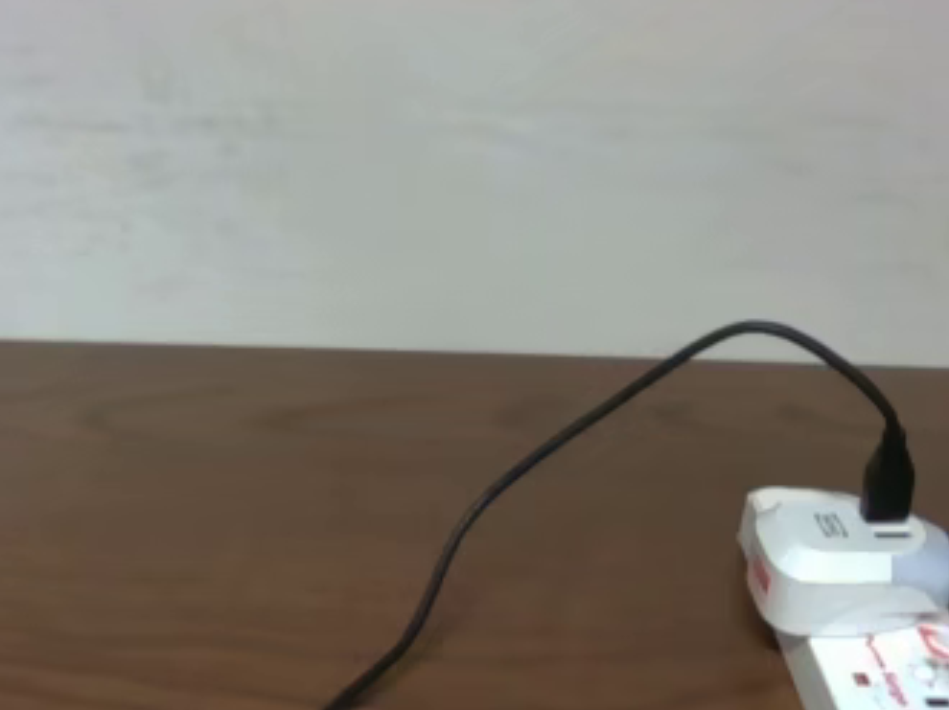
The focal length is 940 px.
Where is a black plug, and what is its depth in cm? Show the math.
Location: (887, 487)
Edge pixels: (887, 429), (887, 521)
Apparent size = 521 − 429 = 92 px
Real size ≈ 3.5 cm
Distance from the camera = focal length × real size / apparent size = 940 × 3.5 / 92 = 35.8 cm
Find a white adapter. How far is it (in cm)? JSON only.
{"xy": [849, 579], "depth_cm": 33.1}
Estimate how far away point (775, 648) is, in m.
0.37
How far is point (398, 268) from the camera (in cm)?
60.1
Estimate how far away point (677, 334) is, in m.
0.62
